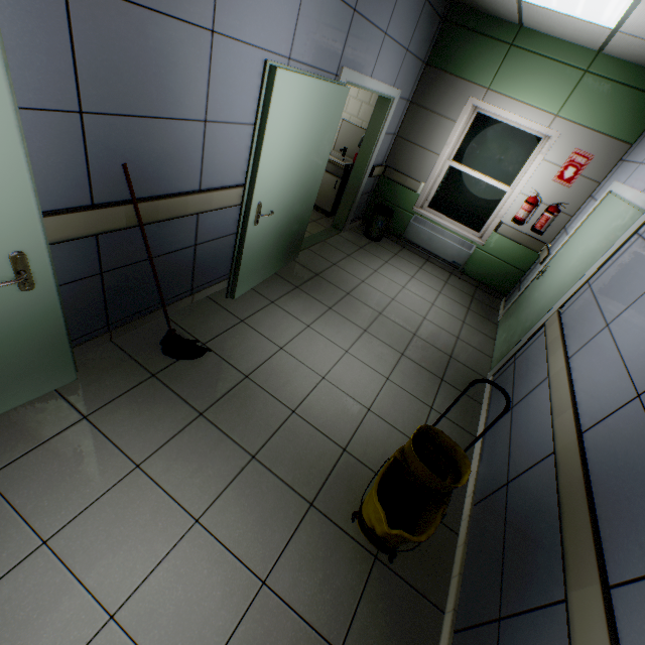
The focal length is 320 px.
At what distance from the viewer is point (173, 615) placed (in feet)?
5.11

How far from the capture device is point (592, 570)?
120 centimetres

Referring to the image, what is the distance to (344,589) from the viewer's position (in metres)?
1.85

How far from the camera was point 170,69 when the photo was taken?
1.86 meters

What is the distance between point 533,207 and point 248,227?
4.32 metres

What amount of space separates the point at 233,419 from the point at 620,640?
84.7 inches

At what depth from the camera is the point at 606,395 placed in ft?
5.87

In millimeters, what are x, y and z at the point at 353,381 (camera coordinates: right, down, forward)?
(296, 567, 3102)

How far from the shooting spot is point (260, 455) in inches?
89.7

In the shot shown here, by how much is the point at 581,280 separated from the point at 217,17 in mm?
3518

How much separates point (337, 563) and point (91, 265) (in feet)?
7.97

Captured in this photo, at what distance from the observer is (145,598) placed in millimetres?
1569

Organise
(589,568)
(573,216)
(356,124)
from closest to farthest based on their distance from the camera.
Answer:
(589,568) < (573,216) < (356,124)

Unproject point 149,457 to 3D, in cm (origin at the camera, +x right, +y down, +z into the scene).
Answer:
(-109, 85, 204)

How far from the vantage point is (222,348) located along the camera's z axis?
290 centimetres

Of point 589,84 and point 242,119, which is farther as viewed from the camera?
point 589,84

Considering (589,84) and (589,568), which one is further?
(589,84)

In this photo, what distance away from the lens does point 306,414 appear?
265cm

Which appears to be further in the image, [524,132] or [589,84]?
[524,132]

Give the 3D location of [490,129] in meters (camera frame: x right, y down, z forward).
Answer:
(2.57, -2.95, 4.93)

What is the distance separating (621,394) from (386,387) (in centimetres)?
178

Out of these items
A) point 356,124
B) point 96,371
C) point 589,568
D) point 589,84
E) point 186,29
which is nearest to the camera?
point 589,568

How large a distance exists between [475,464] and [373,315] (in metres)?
1.96
